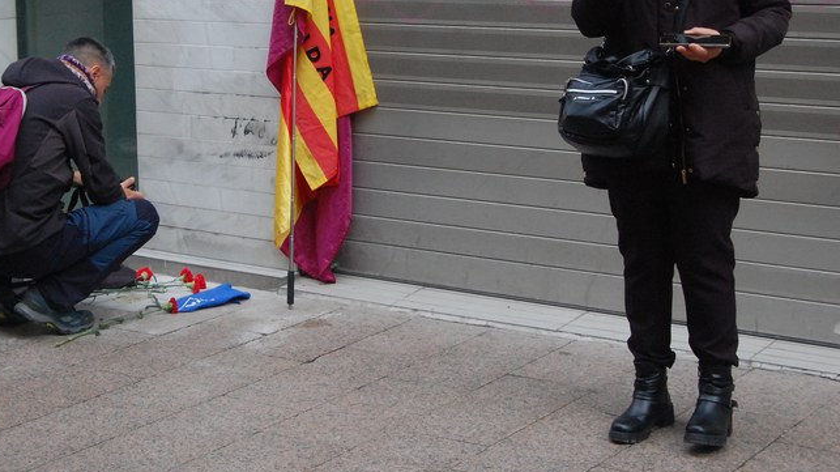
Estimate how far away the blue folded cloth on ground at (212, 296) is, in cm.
684.4
